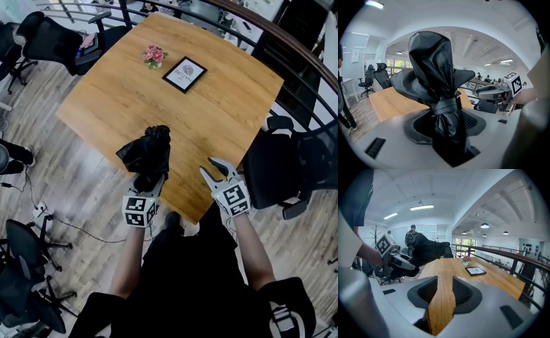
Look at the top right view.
Question: When you look at this photo, can you tell me which of the two, point (482, 94) or the umbrella near (437, 76), is positioned farther away from the camera that took it?
A. point (482, 94) B. the umbrella near (437, 76)
Answer: A

Question: Which is closer to where the photo was taken from, point (457, 38) or point (440, 79)?
A. point (440, 79) B. point (457, 38)
Answer: A

Question: What is the distance between the camera and point (487, 94)?
A. 14.7 centimetres B. 9.4 centimetres C. 3.9 centimetres D. 6.1 centimetres
Answer: A

Question: depth from camera for point (486, 90)
A. 10.8 centimetres B. 69.5 centimetres C. 37.4 centimetres D. 20.1 centimetres
Answer: D

Question: Depth reading at point (484, 98)?
A. 30.3 centimetres B. 114.7 centimetres C. 59.0 centimetres D. 15.6 centimetres
Answer: D

Question: Judging from the image, how far is point (487, 94) from the umbrella near (437, 76)?
A. 18.8 centimetres B. 10.9 centimetres
Answer: A

Question: Estimate the camera's range to point (446, 119).
A. 25.2 centimetres B. 4.1 centimetres C. 13.8 centimetres D. 7.5 centimetres
Answer: D

